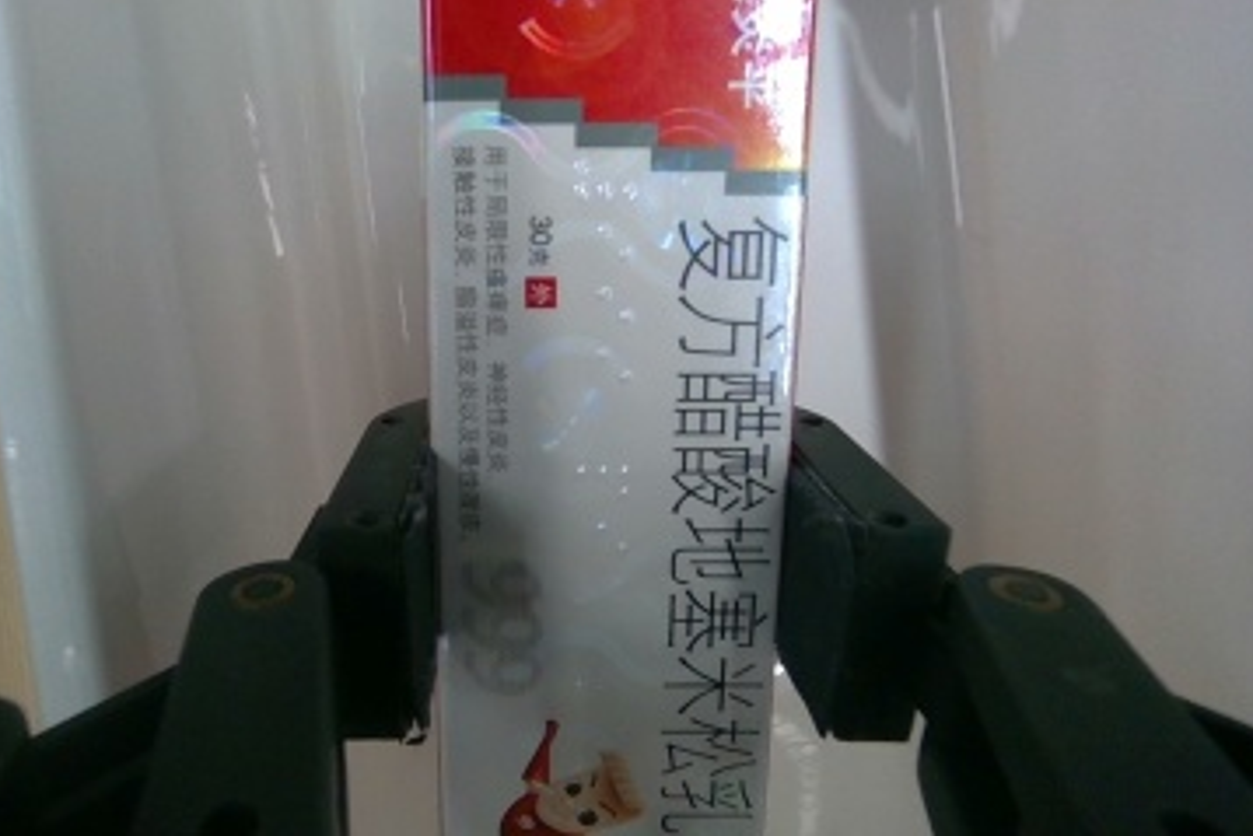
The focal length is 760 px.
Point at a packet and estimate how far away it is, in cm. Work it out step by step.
Pixel: (621, 103)
Endpoints: (432, 416), (789, 416)
Apparent span = 789 - 432 = 357 px
True span: about 3.9 cm
Depth = focal length * true span / apparent span = 760 * 3.9 / 357 = 8.3 cm
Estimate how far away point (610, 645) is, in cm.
8.5
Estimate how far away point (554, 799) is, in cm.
8.9
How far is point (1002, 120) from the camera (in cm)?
19.6
